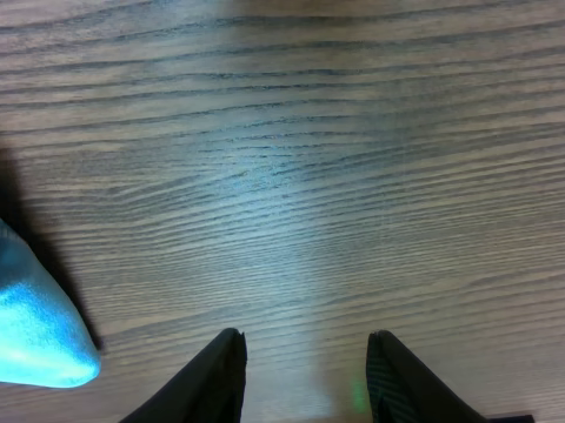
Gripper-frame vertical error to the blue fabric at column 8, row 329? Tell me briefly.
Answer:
It's 5.4 centimetres down.
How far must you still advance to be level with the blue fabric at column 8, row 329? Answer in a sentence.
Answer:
Counting only the direction the gripper points, the blue fabric at column 8, row 329 is ahead of the jaw tips by 6.5 centimetres.
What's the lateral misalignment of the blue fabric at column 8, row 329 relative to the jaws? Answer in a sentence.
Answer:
Relative to the jaws, the side-to-side position of the blue fabric at column 8, row 329 is 13.9 centimetres to the left.
